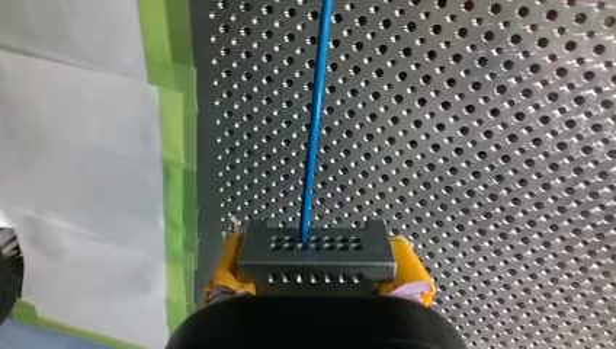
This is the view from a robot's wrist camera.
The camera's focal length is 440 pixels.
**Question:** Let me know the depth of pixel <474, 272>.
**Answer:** About 0.456m.

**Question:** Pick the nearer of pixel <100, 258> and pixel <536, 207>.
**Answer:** Pixel <536, 207>.

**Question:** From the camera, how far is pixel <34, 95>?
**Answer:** About 0.485m.

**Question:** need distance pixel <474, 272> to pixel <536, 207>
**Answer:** About 0.094m.

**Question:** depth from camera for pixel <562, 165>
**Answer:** About 0.379m.

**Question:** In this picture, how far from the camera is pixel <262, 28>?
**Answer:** About 0.382m.

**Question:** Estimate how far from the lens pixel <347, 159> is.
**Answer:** About 0.425m.

